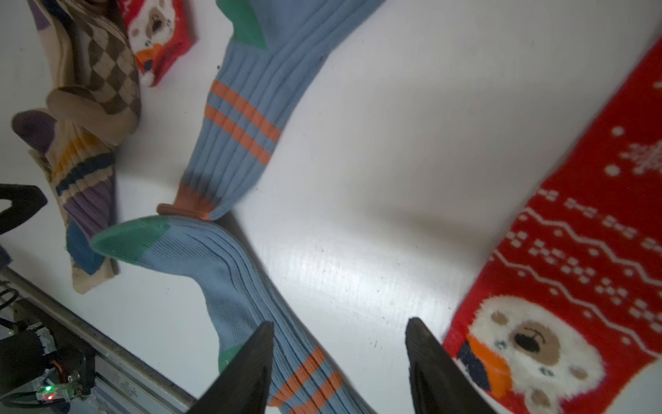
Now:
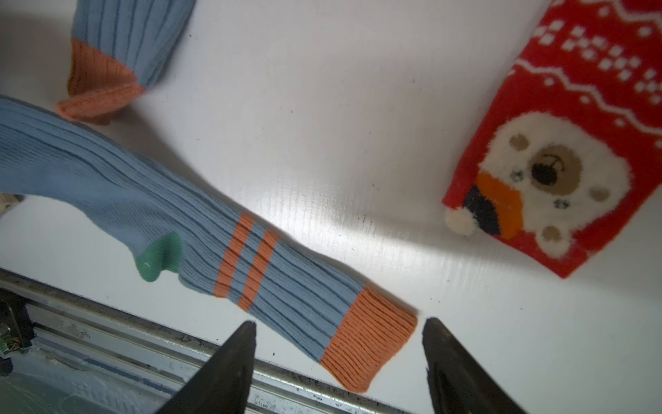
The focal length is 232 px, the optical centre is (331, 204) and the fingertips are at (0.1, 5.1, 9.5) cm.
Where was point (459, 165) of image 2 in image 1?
[454, 320]
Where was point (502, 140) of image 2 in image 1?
[485, 314]
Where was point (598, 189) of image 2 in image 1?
[576, 368]
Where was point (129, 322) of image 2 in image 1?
[170, 390]
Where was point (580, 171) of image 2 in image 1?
[558, 348]
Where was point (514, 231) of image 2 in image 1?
[503, 391]
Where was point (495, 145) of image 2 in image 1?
[480, 316]
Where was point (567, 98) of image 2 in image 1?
[538, 288]
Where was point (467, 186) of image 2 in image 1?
[460, 340]
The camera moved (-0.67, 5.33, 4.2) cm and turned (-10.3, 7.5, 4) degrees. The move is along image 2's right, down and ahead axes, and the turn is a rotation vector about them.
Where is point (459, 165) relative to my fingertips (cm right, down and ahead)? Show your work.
In image 1: (454, 320)
Lens distortion: small, but non-square pixels can throw off triangulation
Estimated depth ≈ 12.0 cm
Right of the camera = (x - centre x) * depth / focal length = (459 - 331) * 12.0 / 232 = 6.6 cm
Down from the camera = (y - centre y) * depth / focal length = (165 - 204) * 12.0 / 232 = -2.0 cm
From the fingertips = (right, down, depth) - fingertips = (6.6, -2.0, 12.0) - (0.1, 5.1, 9.5) = (6.5, -7.1, 2.5) cm
Between the fingers? no
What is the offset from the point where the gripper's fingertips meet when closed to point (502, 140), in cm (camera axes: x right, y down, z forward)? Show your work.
In image 1: (485, 314)
Lens distortion: small, but non-square pixels can throw off triangulation
Estimated depth ≈ 10.6 cm
Right of the camera ≈ 7.8 cm
Down from the camera ≈ -2.7 cm
From the fingertips = (right, down, depth) - fingertips = (7.8, -2.7, 10.6) - (0.1, 5.1, 9.5) = (7.7, -7.8, 1.1) cm
Between the fingers? no
